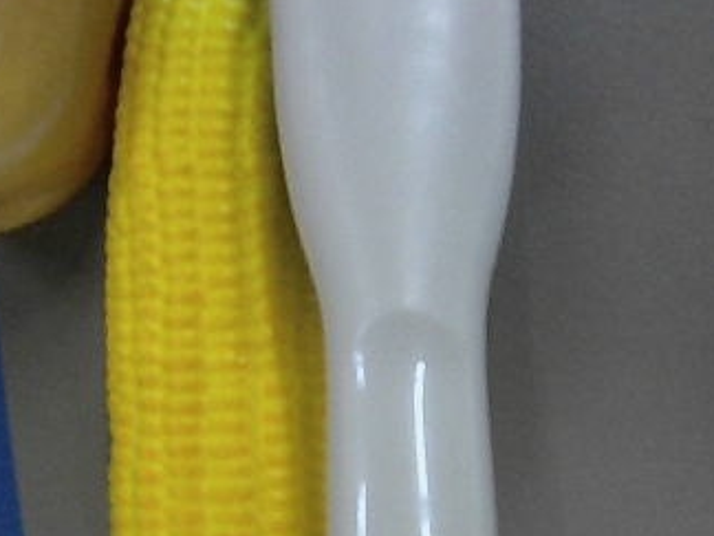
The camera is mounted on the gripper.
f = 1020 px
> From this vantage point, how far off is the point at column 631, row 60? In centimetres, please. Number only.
22.4
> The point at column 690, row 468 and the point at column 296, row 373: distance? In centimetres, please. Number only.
9.7
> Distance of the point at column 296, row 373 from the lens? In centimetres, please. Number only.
17.9
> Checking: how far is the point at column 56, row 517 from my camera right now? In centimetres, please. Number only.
22.4
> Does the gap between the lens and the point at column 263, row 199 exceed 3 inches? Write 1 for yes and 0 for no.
1
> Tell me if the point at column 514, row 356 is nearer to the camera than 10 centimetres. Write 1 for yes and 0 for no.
0
